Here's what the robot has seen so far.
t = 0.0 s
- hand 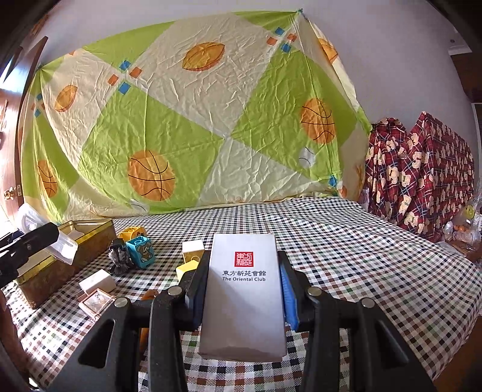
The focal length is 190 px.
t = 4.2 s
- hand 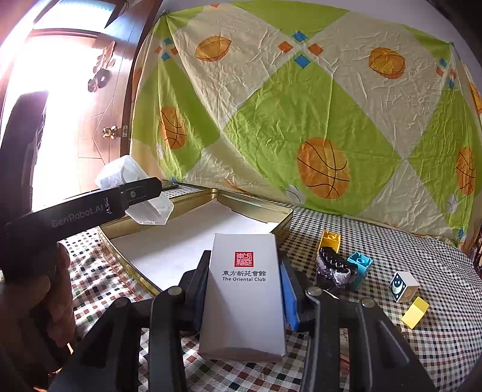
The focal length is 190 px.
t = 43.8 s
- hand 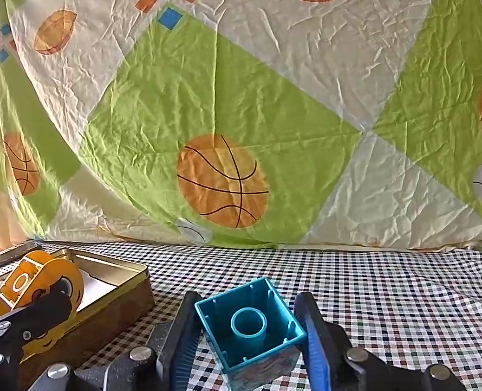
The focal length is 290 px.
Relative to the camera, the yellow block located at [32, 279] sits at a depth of 126 millimeters.
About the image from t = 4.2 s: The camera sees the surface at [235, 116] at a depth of 502 millimeters.
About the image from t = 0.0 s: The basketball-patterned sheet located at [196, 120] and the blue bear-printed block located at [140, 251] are 401 millimeters apart.
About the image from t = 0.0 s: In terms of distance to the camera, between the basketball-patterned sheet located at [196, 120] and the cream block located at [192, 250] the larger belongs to the basketball-patterned sheet.
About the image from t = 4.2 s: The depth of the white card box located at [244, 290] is 89 millimeters.
